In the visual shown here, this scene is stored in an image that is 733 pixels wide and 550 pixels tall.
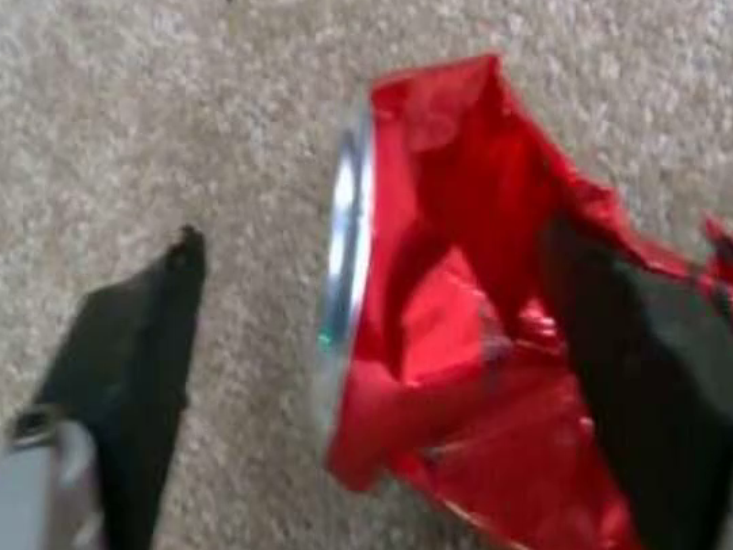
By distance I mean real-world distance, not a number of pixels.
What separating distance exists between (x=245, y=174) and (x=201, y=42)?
0.03 m

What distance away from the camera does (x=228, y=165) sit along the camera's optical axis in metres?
0.17

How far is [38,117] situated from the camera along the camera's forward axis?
0.18 m

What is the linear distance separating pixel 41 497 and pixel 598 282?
0.290 ft

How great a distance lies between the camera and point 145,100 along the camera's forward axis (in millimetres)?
174

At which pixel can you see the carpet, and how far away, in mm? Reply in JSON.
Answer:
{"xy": [72, 2], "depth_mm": 186}

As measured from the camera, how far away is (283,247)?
160mm

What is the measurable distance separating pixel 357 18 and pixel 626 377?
0.343 feet

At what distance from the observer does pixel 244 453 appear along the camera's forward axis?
0.15 m

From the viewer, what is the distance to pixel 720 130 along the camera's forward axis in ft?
0.52

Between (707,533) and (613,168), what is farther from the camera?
(613,168)

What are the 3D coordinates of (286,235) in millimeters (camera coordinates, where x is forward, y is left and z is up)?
(161, 20, 7)

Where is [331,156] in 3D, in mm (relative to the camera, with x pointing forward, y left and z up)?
(165, 9, 22)

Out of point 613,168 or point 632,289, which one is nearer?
point 632,289

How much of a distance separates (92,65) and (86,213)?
0.03 metres

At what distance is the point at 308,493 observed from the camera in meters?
0.14

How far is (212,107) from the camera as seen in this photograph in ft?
0.56

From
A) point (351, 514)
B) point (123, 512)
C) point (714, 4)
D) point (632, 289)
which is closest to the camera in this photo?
point (123, 512)
